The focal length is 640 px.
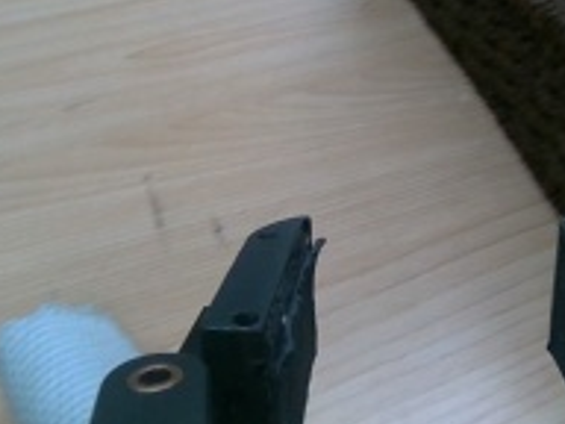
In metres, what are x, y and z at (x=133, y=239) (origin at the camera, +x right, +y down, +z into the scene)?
(-0.056, 0.011, 0.256)

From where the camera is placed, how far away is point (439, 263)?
24.4cm

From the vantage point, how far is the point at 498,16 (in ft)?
0.890

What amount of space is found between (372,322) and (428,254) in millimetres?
38

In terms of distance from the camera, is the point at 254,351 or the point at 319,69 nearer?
the point at 254,351

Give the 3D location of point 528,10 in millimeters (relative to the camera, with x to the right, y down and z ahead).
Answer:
(100, -82, 251)

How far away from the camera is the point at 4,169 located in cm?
28.2

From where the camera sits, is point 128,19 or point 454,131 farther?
point 128,19

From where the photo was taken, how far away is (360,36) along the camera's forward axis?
334mm

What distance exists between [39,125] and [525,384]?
0.754ft

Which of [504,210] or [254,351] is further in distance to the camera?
[504,210]

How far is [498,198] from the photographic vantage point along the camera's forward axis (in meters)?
0.263

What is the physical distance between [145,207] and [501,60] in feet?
0.543

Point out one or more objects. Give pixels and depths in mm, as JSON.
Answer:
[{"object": "rolled white cloth", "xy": [60, 366], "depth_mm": 192}]

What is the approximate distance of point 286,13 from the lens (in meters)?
0.348

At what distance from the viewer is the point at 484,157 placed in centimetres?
27.8

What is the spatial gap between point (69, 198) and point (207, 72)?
3.63 inches

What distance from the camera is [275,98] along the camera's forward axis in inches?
12.03
